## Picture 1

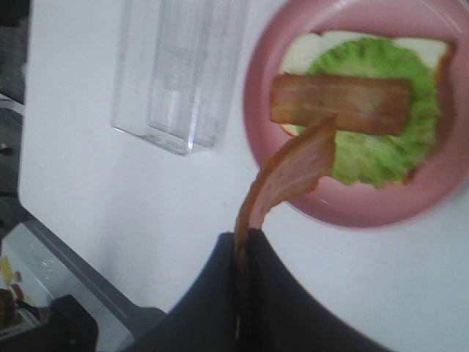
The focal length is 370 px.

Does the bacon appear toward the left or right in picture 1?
Right
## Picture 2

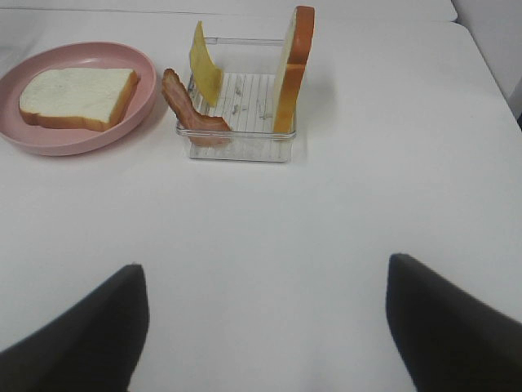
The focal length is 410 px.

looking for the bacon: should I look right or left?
Left
